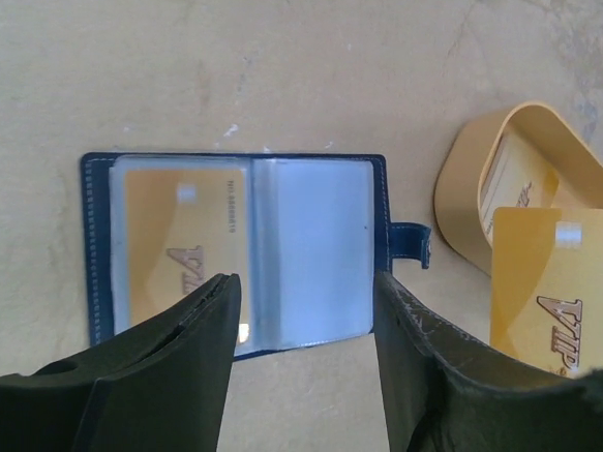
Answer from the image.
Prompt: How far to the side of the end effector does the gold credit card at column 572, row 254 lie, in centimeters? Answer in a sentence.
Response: In the left-right direction, the gold credit card at column 572, row 254 is displaced from the claw by 9.7 centimeters right.

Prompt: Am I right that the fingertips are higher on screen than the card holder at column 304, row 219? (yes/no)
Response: No.

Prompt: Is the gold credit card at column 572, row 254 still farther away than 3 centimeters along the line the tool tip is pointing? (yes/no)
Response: no

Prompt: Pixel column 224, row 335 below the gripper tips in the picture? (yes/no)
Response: Yes.

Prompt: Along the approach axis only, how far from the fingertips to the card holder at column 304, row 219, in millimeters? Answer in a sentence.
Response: The remaining forward travel before the fingers are even with the card holder at column 304, row 219 is 69 millimeters.

